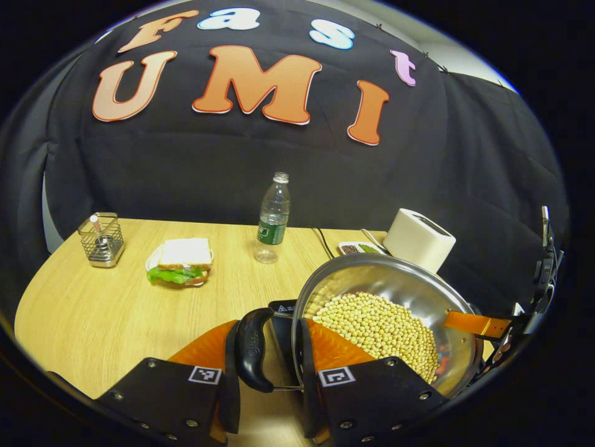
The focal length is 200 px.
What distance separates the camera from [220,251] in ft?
1.471

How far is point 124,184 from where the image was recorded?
1.545ft

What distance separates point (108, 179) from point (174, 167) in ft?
0.928

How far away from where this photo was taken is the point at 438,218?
77.3 centimetres

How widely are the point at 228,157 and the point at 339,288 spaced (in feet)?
1.668

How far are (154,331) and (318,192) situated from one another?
63.7cm

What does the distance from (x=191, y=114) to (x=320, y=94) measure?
405 mm

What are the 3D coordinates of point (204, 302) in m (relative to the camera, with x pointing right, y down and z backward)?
(-0.158, 0.159, -0.294)

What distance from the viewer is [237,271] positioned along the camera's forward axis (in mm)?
396

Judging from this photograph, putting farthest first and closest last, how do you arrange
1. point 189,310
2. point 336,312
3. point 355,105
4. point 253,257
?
1. point 355,105
2. point 253,257
3. point 189,310
4. point 336,312

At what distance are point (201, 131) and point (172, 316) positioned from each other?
546 millimetres

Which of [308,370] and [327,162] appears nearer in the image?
[308,370]

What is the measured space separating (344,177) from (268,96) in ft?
1.315

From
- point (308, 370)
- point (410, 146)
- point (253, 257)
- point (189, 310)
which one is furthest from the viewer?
point (410, 146)

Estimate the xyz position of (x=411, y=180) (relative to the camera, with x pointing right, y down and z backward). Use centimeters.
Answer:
(51.8, -21.3, -76.4)

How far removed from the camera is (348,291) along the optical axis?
10.36 inches

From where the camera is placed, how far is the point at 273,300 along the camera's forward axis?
0.345 metres

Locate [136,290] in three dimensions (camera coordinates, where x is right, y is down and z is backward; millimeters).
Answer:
(-289, 142, -254)

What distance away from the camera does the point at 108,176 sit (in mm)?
432

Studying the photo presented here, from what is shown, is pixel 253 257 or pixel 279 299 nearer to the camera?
pixel 279 299

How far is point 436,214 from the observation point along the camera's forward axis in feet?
2.530

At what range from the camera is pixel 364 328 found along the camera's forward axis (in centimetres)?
21.0

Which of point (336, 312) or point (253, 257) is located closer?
point (336, 312)
